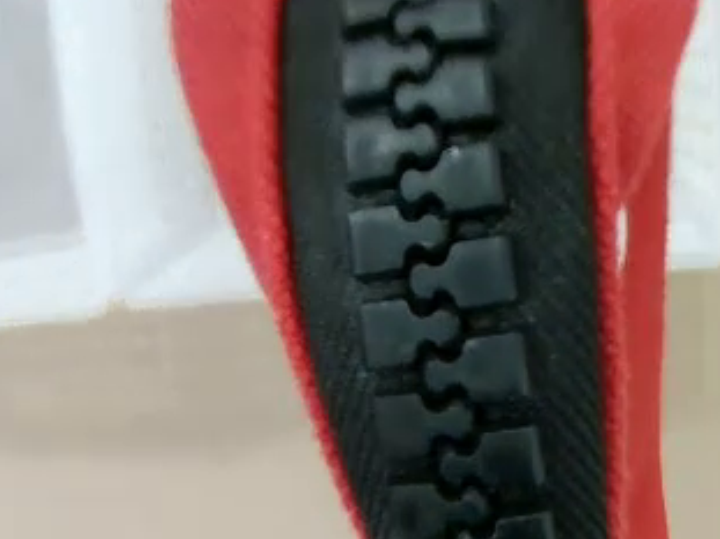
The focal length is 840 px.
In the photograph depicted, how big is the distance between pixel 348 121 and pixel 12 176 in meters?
0.35

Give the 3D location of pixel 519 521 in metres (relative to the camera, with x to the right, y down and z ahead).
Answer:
(0.013, 0.021, 0.066)

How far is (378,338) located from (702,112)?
0.22 metres

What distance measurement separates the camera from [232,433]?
389 mm

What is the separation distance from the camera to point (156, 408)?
0.40 metres

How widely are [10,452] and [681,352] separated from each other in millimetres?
345

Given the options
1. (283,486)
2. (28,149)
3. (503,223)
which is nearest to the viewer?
(503,223)

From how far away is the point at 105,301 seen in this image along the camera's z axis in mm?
300

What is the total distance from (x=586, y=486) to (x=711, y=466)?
318mm

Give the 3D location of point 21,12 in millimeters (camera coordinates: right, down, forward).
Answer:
(-156, -118, 351)

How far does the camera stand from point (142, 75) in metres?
0.31

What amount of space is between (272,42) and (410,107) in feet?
0.05

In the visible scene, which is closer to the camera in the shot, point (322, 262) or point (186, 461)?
point (322, 262)

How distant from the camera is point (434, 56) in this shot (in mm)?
66

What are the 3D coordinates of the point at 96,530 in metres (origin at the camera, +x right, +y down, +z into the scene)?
(-0.147, 0.136, 0.426)

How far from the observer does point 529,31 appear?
0.07 metres

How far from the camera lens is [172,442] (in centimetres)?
39.8

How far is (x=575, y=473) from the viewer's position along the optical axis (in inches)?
2.60

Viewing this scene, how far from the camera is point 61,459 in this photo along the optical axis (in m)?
0.42

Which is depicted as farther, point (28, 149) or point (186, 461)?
point (186, 461)

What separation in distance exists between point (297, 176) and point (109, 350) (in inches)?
13.51

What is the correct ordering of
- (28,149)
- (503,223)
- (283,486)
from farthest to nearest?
(283,486)
(28,149)
(503,223)

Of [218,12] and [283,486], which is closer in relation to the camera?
[218,12]
